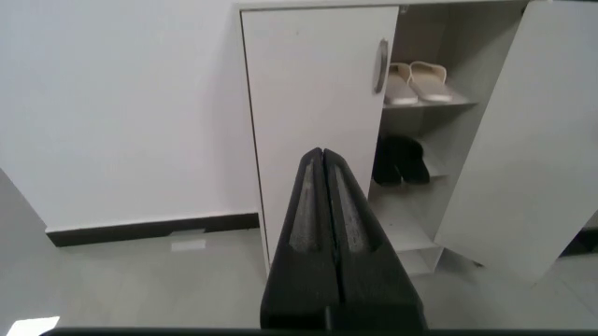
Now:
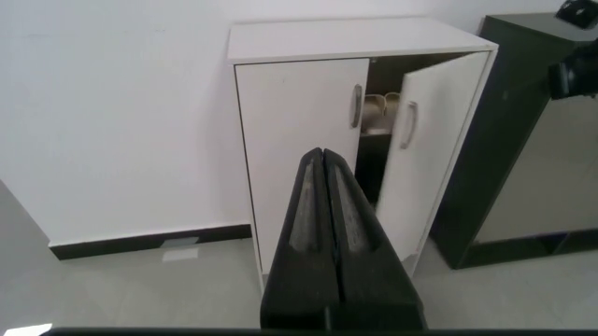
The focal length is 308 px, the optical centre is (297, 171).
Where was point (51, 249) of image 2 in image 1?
[48, 235]
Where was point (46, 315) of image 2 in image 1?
[43, 306]
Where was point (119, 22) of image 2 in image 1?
out of view
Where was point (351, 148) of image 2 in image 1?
[374, 122]
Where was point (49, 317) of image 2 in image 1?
[44, 307]
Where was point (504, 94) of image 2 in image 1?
hidden
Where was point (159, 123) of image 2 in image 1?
[160, 98]
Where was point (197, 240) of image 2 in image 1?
[204, 230]
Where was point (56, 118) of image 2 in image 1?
[49, 90]
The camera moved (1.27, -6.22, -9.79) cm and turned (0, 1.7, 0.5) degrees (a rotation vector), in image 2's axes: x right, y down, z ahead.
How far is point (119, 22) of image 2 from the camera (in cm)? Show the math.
Match in image 1: out of view, so can't triangulate
Depth by eye ~ 84.3 cm
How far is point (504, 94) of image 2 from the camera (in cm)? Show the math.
Match in image 1: hidden, so can't triangulate
Depth by eye ~ 92.8 cm
